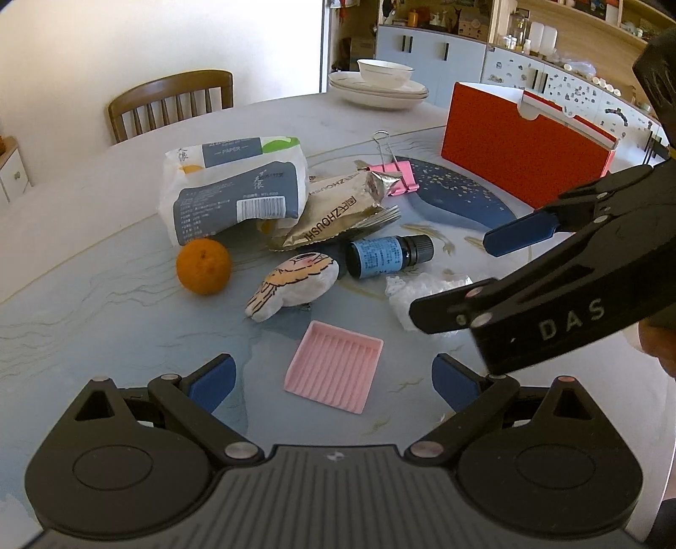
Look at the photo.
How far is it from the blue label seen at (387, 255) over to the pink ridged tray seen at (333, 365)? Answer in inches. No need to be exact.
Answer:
3
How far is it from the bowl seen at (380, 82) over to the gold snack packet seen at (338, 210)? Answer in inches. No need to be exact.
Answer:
17
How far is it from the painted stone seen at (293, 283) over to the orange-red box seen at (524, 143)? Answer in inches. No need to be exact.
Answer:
12
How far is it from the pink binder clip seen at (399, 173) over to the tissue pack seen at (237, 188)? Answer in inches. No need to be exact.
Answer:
5
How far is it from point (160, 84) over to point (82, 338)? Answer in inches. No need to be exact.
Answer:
40
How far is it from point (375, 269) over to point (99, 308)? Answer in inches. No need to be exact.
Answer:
8
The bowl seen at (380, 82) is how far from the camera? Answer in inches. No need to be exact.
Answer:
20
